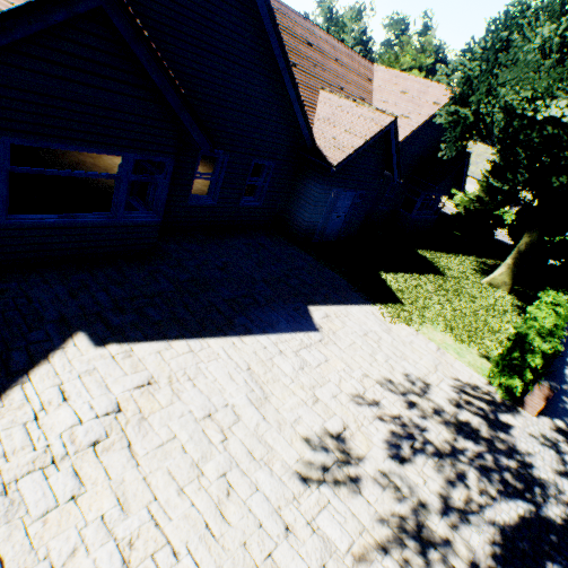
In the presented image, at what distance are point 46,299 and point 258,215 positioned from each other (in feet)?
24.8

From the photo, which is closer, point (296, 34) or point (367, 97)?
point (296, 34)

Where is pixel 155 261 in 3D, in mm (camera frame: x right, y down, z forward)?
(-3219, -600, 9312)

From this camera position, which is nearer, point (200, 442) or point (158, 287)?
point (200, 442)

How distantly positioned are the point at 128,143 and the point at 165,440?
5724mm

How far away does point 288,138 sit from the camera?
11981 mm

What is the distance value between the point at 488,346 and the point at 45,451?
11554 mm

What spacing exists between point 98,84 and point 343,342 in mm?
7362

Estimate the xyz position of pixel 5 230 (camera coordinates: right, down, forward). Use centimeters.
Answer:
(-511, -100, 694)

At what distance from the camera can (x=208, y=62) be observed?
8.76m

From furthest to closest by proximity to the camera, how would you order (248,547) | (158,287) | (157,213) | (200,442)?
1. (157,213)
2. (158,287)
3. (200,442)
4. (248,547)

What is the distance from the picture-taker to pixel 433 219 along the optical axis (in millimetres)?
23326

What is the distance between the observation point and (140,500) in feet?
15.2

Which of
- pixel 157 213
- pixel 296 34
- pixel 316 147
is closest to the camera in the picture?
pixel 157 213

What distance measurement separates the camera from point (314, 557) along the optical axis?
4663mm

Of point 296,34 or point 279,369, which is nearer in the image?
point 279,369

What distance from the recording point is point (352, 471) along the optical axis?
5.88 metres

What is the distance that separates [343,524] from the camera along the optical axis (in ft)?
16.8

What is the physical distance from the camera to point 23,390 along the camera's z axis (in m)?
5.36

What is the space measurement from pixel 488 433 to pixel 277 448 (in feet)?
16.3

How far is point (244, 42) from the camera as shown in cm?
906

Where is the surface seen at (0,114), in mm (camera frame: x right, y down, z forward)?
(-4499, -2719, 5914)

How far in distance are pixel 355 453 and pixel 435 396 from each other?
306 cm
